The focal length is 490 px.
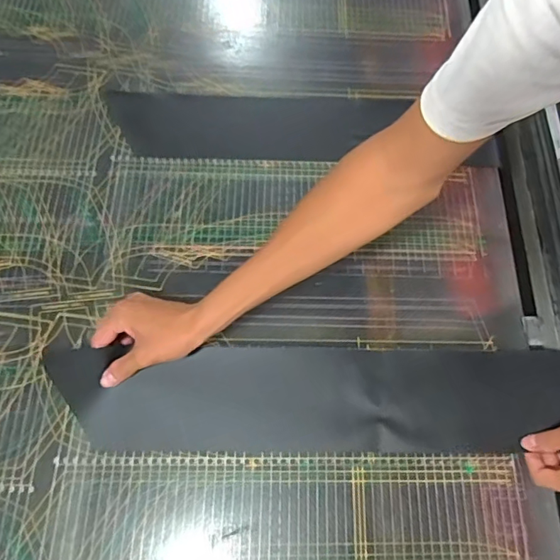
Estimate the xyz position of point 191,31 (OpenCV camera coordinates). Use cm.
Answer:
(-13.4, -38.5, 78.0)

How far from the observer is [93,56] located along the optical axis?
0.76 meters

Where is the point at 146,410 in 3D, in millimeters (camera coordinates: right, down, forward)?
(-142, 143, 531)

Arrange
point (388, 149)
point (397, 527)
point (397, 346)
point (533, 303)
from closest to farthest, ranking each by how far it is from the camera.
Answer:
point (388, 149)
point (397, 527)
point (397, 346)
point (533, 303)

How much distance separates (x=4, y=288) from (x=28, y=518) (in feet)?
0.86

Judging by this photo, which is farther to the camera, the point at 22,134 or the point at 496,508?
the point at 22,134

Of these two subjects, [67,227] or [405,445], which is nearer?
[405,445]

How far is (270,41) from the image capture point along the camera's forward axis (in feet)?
2.53

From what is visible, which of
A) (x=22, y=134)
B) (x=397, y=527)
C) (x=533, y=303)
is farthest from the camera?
(x=22, y=134)

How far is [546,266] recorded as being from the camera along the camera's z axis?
0.61 m

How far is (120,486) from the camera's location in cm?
51.5

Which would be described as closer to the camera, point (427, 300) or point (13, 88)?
point (427, 300)

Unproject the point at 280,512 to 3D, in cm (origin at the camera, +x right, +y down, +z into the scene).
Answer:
(0.3, 24.5, 50.1)

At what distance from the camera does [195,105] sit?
28.20 inches

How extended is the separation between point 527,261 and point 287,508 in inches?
17.16

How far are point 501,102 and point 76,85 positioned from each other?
0.63 m

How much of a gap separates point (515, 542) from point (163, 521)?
365 mm

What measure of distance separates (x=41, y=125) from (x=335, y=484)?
2.003 feet

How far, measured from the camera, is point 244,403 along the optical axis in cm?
54.4

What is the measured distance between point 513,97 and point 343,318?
330 mm

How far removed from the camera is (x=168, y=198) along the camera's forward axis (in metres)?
0.66

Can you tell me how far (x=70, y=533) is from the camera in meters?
0.50

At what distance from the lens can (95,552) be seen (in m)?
0.49
